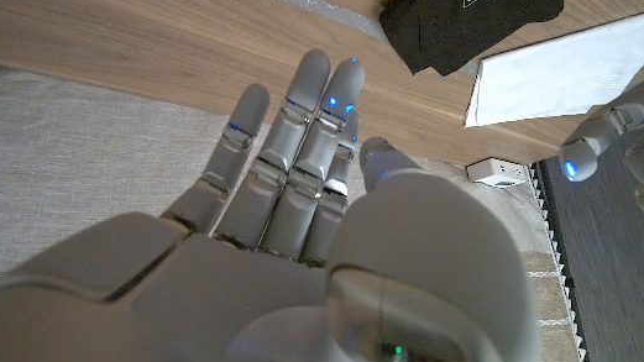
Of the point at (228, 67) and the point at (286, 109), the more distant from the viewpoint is the point at (228, 67).
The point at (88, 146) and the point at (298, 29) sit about 34.5 centimetres from each other.
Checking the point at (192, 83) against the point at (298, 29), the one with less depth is the point at (298, 29).
